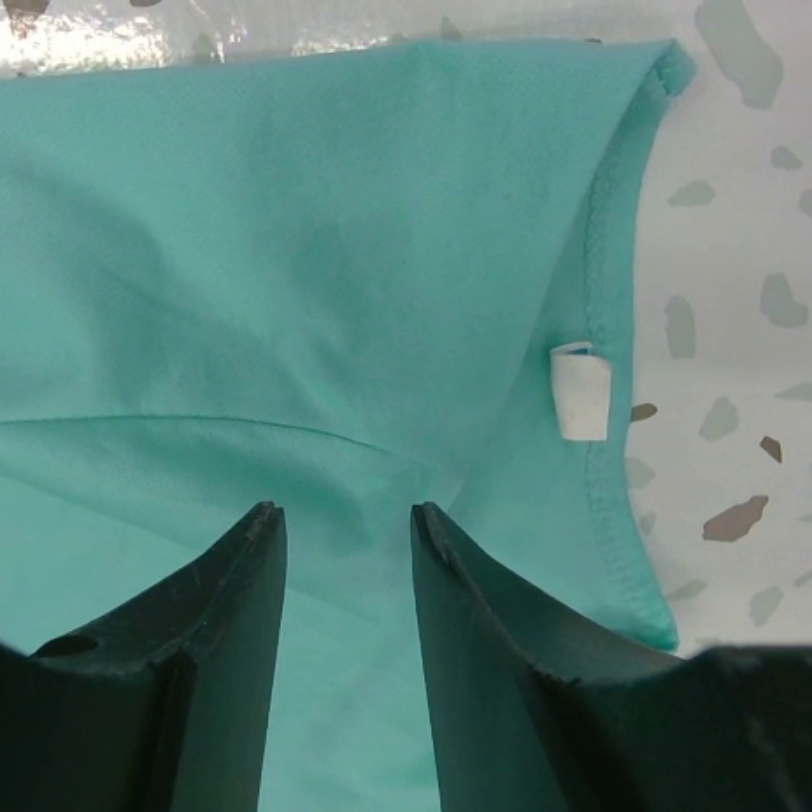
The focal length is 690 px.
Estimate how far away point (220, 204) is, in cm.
18.9
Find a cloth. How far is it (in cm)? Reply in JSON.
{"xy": [95, 314], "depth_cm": 20.3}
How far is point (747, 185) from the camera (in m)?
0.178
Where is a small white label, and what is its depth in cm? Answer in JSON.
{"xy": [581, 376], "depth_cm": 20.3}
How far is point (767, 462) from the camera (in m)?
0.212
